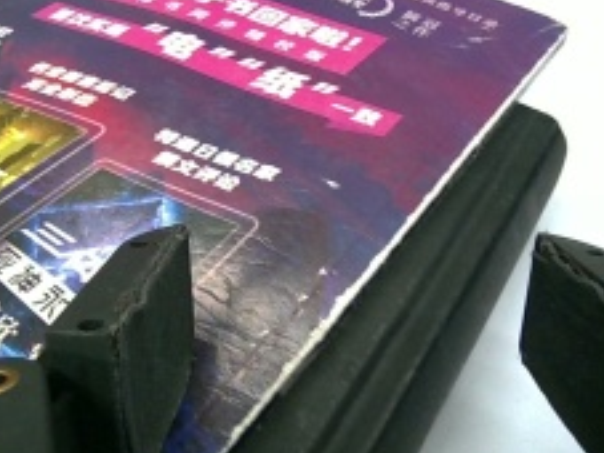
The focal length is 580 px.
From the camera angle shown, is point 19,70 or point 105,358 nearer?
point 105,358

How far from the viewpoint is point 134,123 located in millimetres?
137

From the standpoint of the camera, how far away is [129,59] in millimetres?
162

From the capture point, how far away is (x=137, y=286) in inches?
2.93

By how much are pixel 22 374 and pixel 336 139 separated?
0.287 ft

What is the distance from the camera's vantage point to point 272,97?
14.7 cm

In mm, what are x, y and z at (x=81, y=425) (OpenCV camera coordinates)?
(-26, 23, 66)

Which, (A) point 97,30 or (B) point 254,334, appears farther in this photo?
(A) point 97,30

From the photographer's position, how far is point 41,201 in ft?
0.375

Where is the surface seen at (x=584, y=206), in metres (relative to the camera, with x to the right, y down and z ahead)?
(0.094, -0.007, 0.191)

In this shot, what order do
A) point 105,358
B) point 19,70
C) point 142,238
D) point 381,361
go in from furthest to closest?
point 19,70, point 381,361, point 142,238, point 105,358

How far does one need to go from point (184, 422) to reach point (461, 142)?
9.4 centimetres

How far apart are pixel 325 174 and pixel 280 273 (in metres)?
0.031

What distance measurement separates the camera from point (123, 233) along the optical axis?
107 millimetres

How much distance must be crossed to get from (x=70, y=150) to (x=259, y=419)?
0.239ft

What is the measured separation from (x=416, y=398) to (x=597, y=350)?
40 millimetres

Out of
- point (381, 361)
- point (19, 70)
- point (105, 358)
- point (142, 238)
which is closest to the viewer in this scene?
point (105, 358)

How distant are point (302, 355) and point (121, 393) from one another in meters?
0.046

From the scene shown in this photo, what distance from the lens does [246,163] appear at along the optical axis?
0.410 ft

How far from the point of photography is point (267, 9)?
0.178 metres

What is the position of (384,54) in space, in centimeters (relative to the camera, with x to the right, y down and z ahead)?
(2.3, -4.8, 16.4)

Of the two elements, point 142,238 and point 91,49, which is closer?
point 142,238

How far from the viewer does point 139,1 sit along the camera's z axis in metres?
0.180
